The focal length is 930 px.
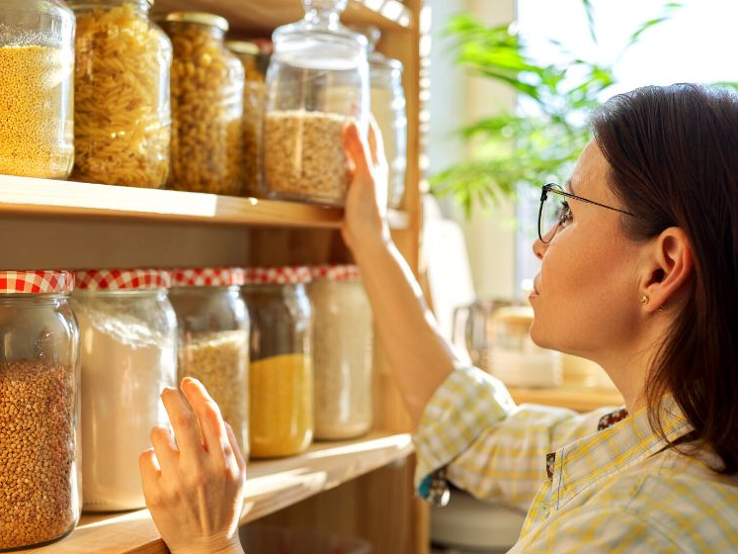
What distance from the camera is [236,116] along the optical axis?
1.04m

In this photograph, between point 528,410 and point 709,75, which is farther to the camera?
point 709,75

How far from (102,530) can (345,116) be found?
0.53 metres

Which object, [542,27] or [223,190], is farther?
[542,27]

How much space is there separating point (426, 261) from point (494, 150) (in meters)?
0.71

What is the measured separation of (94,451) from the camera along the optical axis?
2.97 feet

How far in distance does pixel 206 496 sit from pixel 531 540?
0.96ft

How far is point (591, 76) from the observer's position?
1.66 meters

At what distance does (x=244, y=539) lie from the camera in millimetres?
1392

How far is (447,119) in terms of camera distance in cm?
206

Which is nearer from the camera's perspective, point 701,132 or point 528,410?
point 701,132

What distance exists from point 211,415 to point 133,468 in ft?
0.42

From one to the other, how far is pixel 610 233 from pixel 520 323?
0.73 m

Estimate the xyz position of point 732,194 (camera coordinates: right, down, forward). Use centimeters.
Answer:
(30, -7, 77)

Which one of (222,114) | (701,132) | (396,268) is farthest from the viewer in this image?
(396,268)

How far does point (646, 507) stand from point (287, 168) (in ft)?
1.81

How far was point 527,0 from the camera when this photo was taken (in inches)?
82.0

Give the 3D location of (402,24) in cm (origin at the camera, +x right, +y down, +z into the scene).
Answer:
(5, -35, 128)

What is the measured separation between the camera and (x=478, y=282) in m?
2.14

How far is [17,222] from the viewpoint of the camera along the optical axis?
1.10 meters

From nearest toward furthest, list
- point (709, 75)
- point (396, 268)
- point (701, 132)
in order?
1. point (701, 132)
2. point (396, 268)
3. point (709, 75)

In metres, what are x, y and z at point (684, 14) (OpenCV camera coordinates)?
(0.64, -0.53, 1.88)

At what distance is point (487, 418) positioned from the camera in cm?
121
